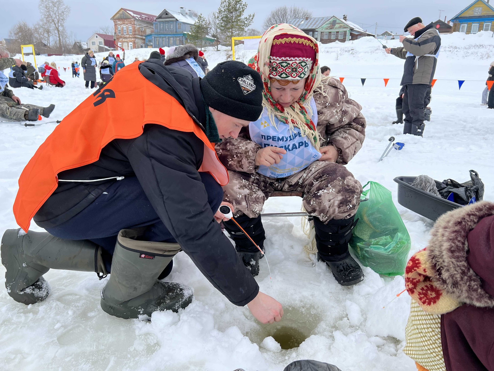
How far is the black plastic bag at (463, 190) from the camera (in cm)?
219.7
